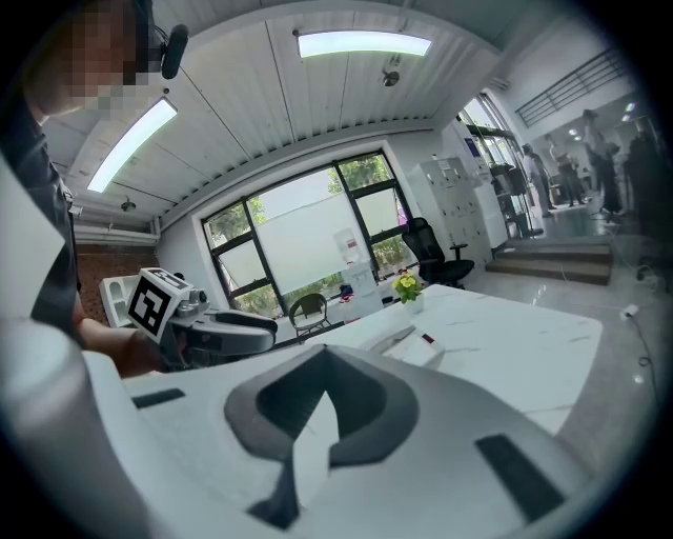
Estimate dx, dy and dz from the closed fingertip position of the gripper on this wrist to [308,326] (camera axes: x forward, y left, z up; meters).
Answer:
(1.758, 0.262, -0.659)

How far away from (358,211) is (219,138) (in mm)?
2234

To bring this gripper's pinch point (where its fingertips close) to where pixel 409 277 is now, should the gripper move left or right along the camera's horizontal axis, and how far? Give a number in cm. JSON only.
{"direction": "right", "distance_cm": 31.3}

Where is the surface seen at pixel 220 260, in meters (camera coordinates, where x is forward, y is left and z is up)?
(2.554, 2.004, 0.145)

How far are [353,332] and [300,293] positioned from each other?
212.8cm

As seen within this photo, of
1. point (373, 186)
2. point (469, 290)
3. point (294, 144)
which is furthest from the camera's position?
point (373, 186)

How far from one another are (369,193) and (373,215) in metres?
0.395

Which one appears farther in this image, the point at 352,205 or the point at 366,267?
the point at 352,205

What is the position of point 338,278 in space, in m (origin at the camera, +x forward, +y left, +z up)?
(2.691, -0.125, -0.170)

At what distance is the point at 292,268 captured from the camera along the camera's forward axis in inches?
102.25

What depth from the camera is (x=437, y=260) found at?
1.506m

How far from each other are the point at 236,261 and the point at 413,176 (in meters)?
3.251

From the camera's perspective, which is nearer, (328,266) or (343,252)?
(343,252)

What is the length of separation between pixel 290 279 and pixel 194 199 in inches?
84.76

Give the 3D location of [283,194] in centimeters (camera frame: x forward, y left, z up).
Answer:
(251.9, 80.8, 127.1)

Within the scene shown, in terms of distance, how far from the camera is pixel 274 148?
2.035 meters

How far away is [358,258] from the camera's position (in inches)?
82.40

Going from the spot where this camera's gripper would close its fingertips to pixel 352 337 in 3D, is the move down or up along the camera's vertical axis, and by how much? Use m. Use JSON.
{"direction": "down", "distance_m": 0.214}

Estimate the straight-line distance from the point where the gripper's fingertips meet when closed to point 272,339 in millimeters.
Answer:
112

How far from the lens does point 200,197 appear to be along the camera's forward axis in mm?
2032

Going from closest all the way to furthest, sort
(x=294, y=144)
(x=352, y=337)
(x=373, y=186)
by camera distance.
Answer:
1. (x=352, y=337)
2. (x=294, y=144)
3. (x=373, y=186)

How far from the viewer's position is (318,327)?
237.7 cm

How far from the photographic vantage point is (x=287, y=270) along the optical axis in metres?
2.593

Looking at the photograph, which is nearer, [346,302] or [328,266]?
[346,302]

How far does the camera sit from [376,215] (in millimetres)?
2641

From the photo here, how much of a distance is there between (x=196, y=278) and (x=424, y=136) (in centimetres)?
482.7

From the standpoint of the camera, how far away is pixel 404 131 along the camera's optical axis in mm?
2173
